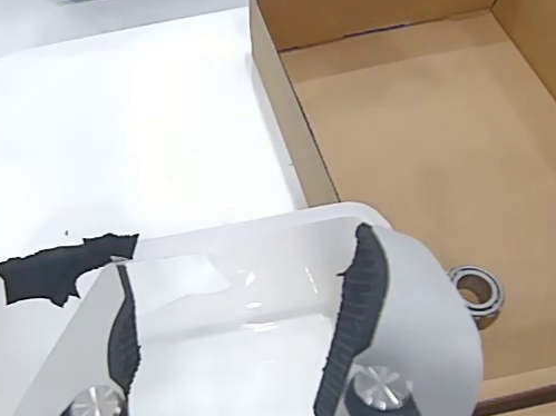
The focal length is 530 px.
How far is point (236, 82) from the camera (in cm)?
41.5
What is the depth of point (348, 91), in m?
0.395
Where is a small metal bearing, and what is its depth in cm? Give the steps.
Pixel: (480, 289)
Edges: (466, 266), (495, 317)
Span in the image = √((495 − 466)² + (317 − 266)²) = 59 px
Physical span ≈ 3.4 cm
Distance = focal length × physical span ÷ span in the image = 530 × 3.4 ÷ 59 = 30.5 cm
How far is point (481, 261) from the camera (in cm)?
32.1
